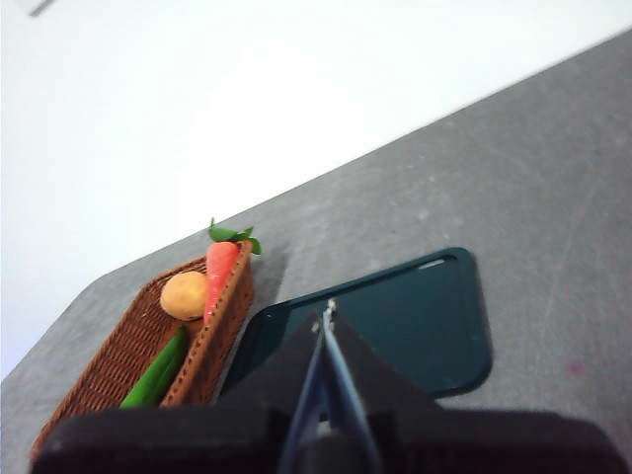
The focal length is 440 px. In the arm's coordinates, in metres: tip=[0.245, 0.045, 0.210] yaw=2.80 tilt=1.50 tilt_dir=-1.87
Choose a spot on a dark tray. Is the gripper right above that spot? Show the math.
Dark tray: pixel (415, 325)
Spot straight below the gripper: below the image
Error right in the image: about 0.002 m
Error up in the image: about 0.200 m
Image right, in the arm's axes = (cos(yaw), sin(yaw)) = (cos(2.80), sin(2.80)) = (-0.942, 0.335)
Image up, in the arm's axes = (-sin(yaw), cos(yaw)) = (-0.335, -0.942)
Move = error right * image right + error up * image up = 0.002 * (-0.942, 0.335) + 0.200 * (-0.335, -0.942) = (-0.069, -0.188) m
Target = tip + move = (0.245, 0.045) + (-0.069, -0.188) = (0.176, -0.143) m
Length of the move = sqrt((-0.069)^2 + (-0.188)^2) = 0.200 m
Lined up (within 0.02 m)? 0.200 >= 0.02, so no
